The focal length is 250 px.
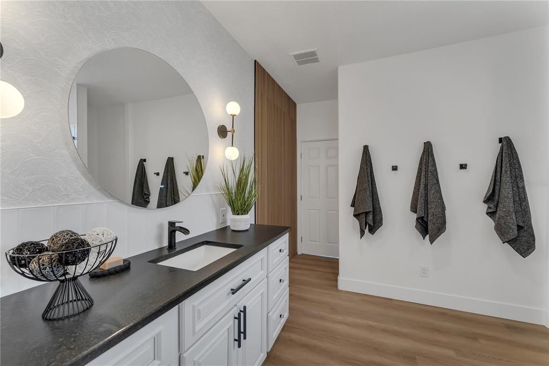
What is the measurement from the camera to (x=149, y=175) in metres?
1.46

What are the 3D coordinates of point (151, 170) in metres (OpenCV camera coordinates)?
(-0.74, -0.07, 1.48)

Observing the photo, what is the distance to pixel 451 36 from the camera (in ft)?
7.78

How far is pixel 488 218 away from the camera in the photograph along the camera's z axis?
2377 millimetres

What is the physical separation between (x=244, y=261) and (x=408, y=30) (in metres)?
2.49

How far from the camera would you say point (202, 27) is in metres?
1.94

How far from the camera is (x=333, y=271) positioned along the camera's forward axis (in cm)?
354

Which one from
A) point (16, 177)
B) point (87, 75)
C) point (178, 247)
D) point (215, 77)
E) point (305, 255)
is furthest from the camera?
point (305, 255)

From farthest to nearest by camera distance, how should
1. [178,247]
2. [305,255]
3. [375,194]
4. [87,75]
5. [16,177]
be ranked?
[305,255] → [375,194] → [178,247] → [87,75] → [16,177]

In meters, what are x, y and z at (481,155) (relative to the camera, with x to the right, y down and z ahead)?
(2.02, -0.27, 2.40)

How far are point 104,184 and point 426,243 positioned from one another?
2.89 meters

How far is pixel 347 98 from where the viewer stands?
2941 mm

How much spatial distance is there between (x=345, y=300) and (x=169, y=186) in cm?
218

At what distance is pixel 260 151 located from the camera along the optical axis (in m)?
2.93

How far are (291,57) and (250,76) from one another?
50cm

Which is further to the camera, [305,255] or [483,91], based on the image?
[305,255]

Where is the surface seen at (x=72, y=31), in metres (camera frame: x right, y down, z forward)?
(-0.88, -0.66, 1.07)

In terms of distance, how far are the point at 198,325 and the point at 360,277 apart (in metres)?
2.35

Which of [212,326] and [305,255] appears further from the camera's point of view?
[305,255]

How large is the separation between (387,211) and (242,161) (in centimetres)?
170

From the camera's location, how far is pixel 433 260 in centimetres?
258

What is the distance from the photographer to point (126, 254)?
1320 millimetres
